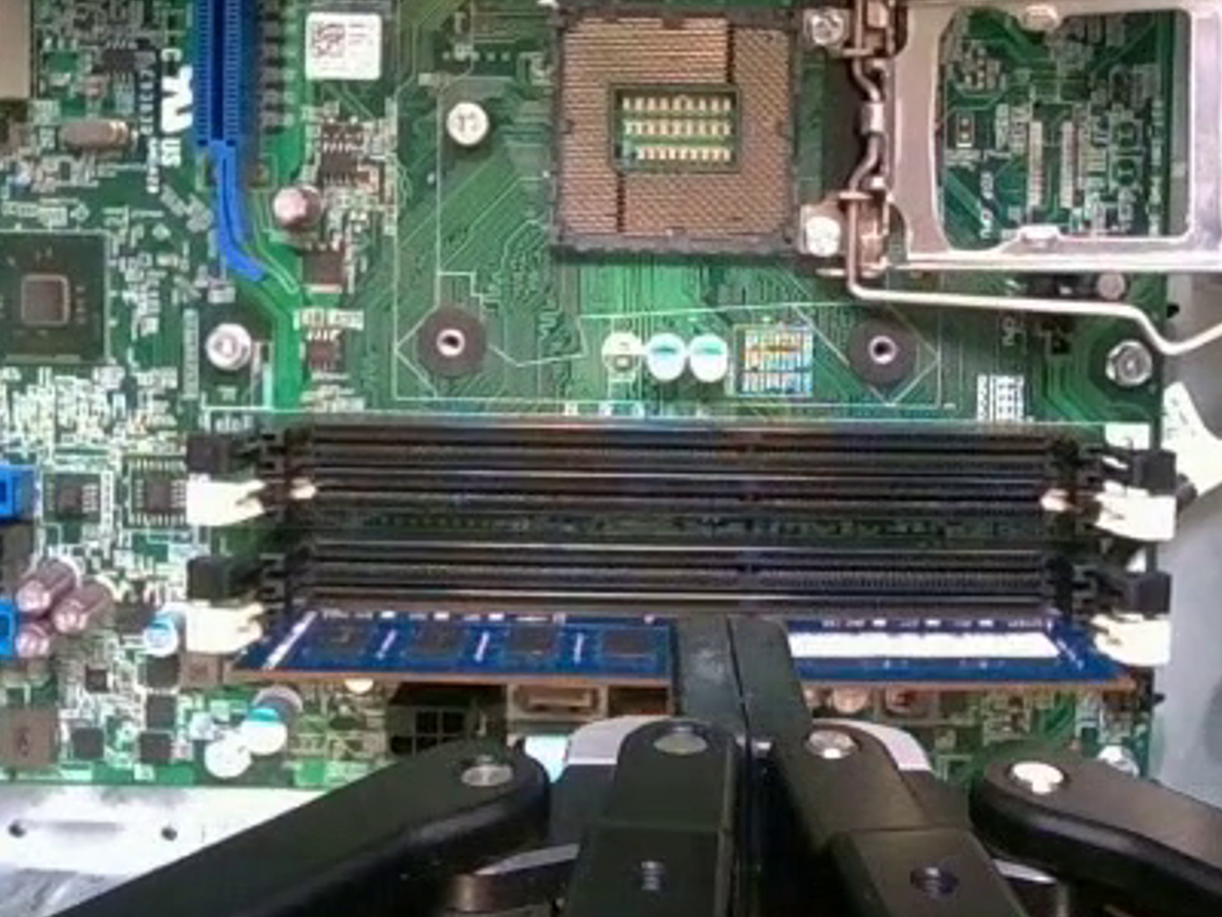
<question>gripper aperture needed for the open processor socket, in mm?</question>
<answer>Approximately 40 mm.</answer>
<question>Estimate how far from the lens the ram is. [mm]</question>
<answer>It's 193 mm away.</answer>
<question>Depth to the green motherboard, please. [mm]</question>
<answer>210 mm, roughly.</answer>
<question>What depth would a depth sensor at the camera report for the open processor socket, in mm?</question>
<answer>Around 209 mm.</answer>
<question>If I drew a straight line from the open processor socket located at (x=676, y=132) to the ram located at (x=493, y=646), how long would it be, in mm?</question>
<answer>Best guess: 91 mm.</answer>
